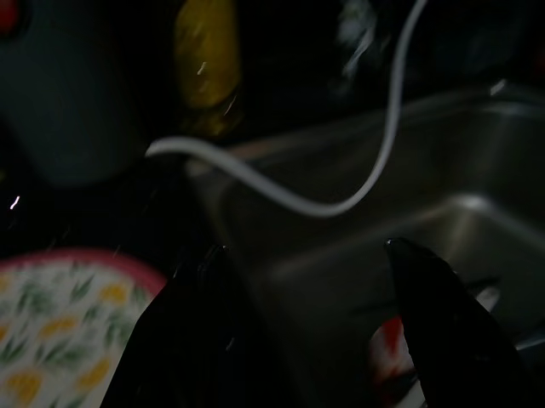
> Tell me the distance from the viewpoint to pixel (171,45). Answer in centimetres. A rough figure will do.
37
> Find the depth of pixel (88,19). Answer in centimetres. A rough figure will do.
27
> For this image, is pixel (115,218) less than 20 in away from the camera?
yes
